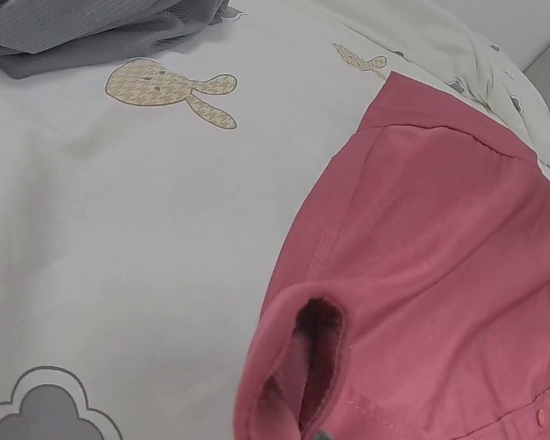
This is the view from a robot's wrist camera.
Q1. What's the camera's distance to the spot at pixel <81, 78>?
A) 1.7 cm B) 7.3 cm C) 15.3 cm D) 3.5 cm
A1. C) 15.3 cm

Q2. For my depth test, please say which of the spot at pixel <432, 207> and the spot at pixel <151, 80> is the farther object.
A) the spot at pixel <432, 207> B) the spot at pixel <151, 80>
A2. B) the spot at pixel <151, 80>

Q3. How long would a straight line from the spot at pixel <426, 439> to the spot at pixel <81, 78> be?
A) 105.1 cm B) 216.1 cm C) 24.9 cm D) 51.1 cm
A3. C) 24.9 cm

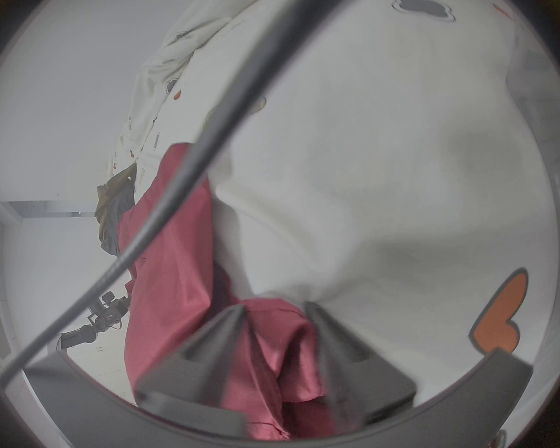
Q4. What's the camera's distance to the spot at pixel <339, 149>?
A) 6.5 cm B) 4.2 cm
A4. A) 6.5 cm

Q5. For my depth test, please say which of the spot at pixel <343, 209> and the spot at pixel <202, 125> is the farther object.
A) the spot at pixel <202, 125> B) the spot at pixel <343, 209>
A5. A) the spot at pixel <202, 125>

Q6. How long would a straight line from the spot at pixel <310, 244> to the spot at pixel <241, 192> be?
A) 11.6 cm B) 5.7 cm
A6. B) 5.7 cm

